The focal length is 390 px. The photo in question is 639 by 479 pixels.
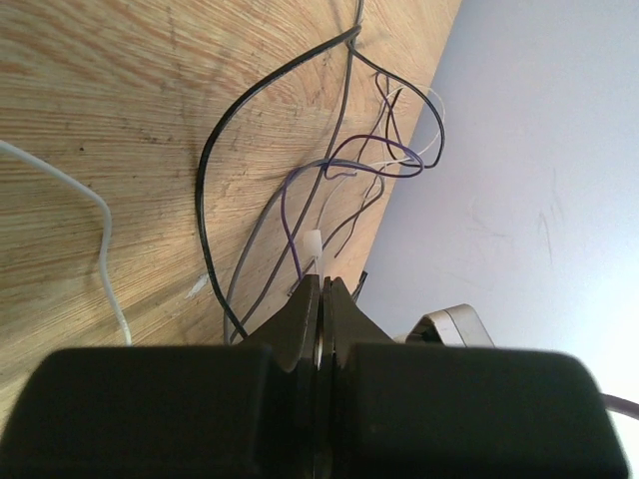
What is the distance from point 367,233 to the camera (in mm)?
598

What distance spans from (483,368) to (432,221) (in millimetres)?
708

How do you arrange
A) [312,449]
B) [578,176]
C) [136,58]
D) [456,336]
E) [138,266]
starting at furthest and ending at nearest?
[578,176] > [456,336] > [138,266] > [136,58] > [312,449]

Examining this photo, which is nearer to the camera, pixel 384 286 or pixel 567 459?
pixel 567 459

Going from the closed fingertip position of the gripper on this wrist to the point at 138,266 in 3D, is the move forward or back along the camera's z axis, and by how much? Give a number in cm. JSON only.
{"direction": "back", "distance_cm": 2.0}

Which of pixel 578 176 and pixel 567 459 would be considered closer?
pixel 567 459

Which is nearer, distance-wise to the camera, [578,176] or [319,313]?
[319,313]

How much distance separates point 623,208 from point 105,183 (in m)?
0.720

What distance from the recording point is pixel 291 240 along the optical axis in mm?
271

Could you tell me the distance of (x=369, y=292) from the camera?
80.8cm

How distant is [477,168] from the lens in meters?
0.653

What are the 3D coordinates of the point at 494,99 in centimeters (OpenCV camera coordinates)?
(27.3, -22.2, 60.7)

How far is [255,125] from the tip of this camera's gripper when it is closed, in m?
0.071

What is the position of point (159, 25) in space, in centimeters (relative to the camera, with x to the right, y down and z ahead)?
(-4.1, -5.5, 9.8)

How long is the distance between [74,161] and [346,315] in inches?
2.98

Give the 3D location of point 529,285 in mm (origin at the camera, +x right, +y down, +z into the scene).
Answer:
(372, 80, 689)

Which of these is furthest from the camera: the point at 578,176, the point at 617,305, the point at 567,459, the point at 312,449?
the point at 617,305

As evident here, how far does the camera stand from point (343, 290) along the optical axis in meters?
0.121

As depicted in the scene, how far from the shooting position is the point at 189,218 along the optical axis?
0.146 meters

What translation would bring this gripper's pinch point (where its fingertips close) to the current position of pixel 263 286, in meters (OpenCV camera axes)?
(-0.031, 0.012, 0.105)

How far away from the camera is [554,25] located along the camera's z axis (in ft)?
1.802

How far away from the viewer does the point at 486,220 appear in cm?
67.7

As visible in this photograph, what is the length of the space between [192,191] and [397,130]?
1.264 feet

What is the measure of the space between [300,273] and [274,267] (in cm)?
6.8

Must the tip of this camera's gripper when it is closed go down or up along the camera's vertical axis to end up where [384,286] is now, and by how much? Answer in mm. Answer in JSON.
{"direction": "down", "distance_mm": 75}

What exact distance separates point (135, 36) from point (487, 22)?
0.629 metres

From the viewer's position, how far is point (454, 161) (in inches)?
26.06
